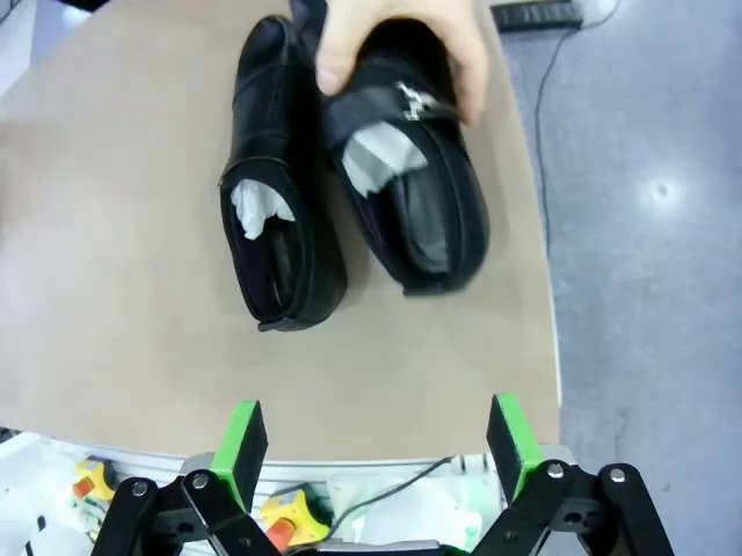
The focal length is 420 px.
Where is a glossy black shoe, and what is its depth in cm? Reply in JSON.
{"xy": [392, 133], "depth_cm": 24.0}
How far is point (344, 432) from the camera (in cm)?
39.9
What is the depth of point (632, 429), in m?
1.196
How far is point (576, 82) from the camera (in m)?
1.068
